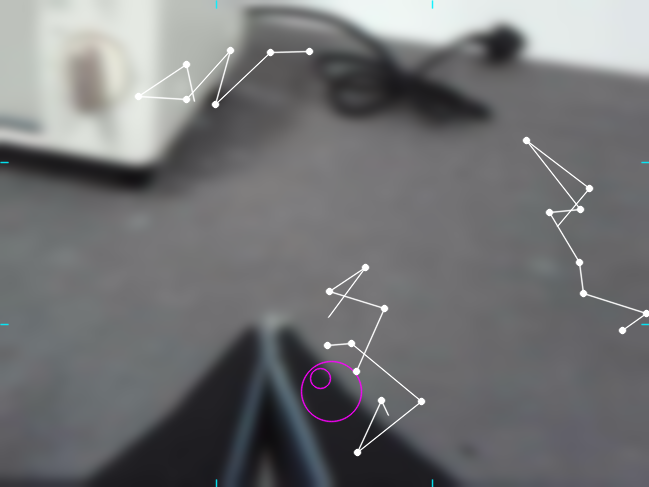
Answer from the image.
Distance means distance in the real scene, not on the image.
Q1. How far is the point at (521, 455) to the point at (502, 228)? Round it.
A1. 18 cm

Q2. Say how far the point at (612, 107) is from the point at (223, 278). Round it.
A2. 43 cm

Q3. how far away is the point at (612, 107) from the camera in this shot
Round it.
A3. 64 cm

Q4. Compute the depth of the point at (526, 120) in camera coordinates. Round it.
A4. 59 cm

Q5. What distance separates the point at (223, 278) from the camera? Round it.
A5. 36 cm

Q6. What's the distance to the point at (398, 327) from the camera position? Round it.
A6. 35 cm

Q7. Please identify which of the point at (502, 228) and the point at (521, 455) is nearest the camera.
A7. The point at (521, 455)

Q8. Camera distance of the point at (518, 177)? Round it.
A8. 50 cm

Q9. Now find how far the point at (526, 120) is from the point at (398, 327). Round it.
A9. 30 cm

